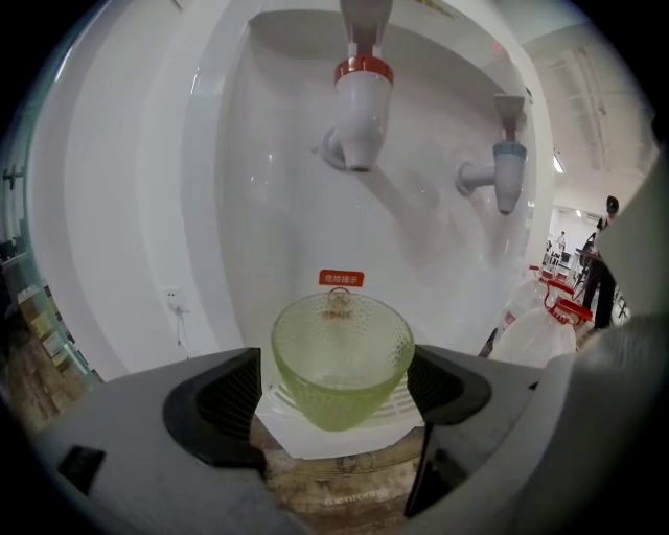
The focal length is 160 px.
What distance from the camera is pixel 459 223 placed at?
0.119 metres

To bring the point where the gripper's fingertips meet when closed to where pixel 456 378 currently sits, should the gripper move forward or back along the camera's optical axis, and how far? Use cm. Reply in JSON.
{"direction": "back", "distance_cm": 6.1}

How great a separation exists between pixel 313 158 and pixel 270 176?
3.0 centimetres

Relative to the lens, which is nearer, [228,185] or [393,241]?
[228,185]

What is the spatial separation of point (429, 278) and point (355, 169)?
0.112m

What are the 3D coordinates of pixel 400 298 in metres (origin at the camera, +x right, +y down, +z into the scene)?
(0.059, 0.028, 0.136)

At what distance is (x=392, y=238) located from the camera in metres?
0.118

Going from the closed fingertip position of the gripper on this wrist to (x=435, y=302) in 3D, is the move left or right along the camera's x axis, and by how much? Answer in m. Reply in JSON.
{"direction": "right", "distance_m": 0.094}

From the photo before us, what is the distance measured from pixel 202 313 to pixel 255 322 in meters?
0.053

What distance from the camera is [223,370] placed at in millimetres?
55

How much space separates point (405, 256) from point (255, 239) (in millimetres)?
116

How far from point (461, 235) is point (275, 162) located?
16.6 cm

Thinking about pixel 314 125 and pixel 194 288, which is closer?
pixel 314 125

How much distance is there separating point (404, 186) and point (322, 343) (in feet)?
0.425

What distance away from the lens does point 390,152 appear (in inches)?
3.73

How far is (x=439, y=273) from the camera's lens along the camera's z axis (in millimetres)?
134

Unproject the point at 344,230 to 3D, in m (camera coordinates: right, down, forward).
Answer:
(0.006, -0.027, 0.111)

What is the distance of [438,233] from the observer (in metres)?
0.121

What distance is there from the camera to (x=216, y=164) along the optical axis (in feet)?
0.254

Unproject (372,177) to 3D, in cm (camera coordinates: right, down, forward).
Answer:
(2.6, -6.4, 10.1)

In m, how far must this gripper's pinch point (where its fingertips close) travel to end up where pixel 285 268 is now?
0.070

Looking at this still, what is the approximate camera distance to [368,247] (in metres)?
0.118

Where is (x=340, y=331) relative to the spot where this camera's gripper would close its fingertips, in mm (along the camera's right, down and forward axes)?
(-5, -9, -5)

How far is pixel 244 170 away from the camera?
0.276 ft
